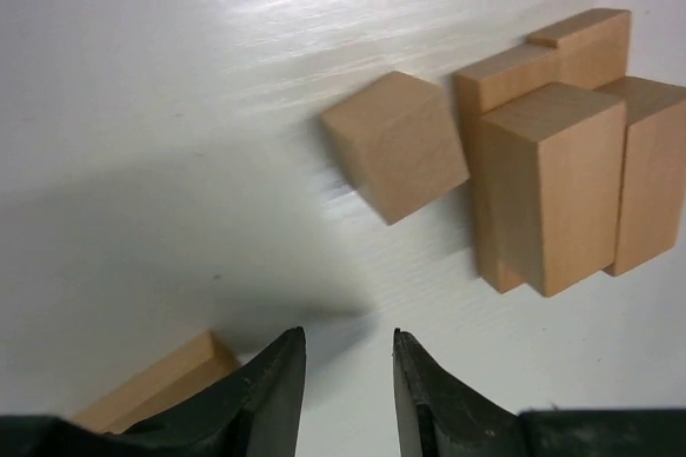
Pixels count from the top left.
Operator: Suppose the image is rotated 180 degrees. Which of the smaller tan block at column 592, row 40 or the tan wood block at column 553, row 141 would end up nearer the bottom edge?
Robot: the smaller tan block
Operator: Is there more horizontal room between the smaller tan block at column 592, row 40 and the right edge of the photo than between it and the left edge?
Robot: no
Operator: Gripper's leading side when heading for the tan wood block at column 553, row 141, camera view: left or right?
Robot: right
